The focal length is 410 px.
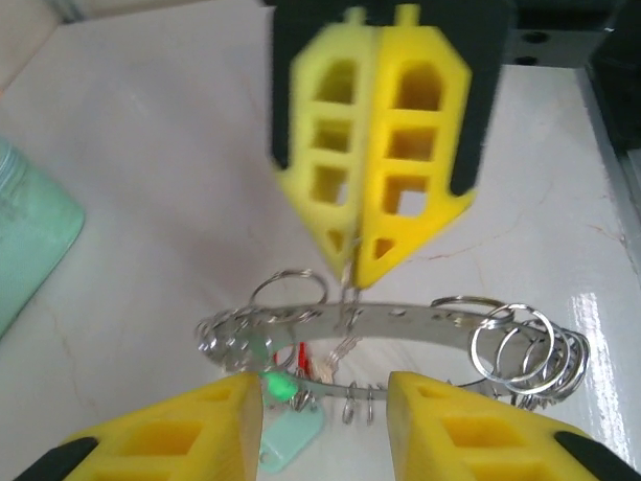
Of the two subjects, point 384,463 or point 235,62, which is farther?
point 235,62

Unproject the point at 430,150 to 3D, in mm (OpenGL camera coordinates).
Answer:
(26, 21, -97)

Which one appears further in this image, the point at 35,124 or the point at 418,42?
the point at 35,124

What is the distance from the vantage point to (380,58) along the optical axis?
0.285ft

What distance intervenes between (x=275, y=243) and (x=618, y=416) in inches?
9.35

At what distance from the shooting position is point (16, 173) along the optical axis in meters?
0.316

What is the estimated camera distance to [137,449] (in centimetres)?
6.5

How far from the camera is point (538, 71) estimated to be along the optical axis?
0.365 m

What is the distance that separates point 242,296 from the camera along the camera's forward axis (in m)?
0.303

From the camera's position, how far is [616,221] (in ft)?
0.894

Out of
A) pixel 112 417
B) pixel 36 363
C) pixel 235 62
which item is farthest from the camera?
pixel 235 62

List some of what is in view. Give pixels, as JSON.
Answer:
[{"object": "keyring", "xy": [401, 317]}, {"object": "green key", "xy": [280, 386]}]

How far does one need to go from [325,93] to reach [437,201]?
0.123ft

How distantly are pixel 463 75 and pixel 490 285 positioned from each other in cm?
21.0

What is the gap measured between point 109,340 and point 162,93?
0.304 meters

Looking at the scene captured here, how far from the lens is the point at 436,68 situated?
84 millimetres

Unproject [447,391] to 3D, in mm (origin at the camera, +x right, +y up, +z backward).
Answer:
(25, -29, -79)

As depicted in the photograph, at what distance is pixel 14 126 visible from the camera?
513 millimetres
